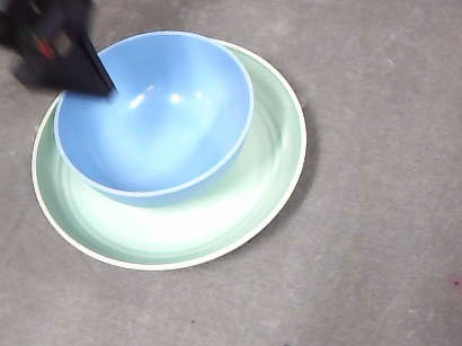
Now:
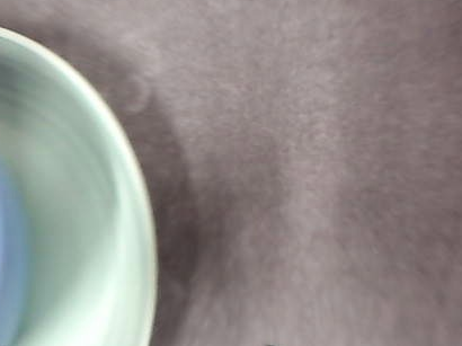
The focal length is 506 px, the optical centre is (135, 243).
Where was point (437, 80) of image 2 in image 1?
[449, 132]
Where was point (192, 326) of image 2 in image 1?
[302, 208]
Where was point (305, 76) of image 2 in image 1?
[387, 116]
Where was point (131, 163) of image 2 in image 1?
[299, 121]
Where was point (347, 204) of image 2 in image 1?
[395, 173]
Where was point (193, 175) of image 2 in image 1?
[320, 144]
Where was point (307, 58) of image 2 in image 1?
[389, 109]
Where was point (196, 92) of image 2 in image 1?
[330, 110]
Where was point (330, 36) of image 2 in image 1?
[403, 103]
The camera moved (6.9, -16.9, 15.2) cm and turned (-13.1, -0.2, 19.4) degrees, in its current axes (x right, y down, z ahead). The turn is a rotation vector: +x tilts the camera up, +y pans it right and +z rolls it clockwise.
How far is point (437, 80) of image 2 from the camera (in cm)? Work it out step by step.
In image 1: (449, 132)
Lens distortion: small
Corrected for the turn = (449, 132) rotated by (13.1, 0.2, -19.4) degrees = (404, -110)
Parallax in y = -110 − 80 = -190 px
Pixels from centre = -110 − 243 = -353 px
Depth = (focal length × move down − pixels from centre × move ahead) / parallax = (506 × (-16.9) − (-353) × 15.2) / (-190) = (-8551.4 − (-5365.6)) / (-190) = -3185.8 / (-190) = 16.8 cm
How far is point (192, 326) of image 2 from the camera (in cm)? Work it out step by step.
In image 1: (302, 208)
Lens distortion: small
Corrected for the turn = (302, 208) rotated by (13.1, 0.2, -19.4) degrees = (271, 32)
Parallax in y = 32 − 326 = -294 px
Pixels from centre = 32 − 243 = -211 px
Depth = (focal length × move down − pixels from centre × move ahead) / parallax = (506 × (-16.9) − (-211) × 15.2) / (-294) = (-8551.4 − (-3207.2)) / (-294) = -5344.2 / (-294) = 18.2 cm
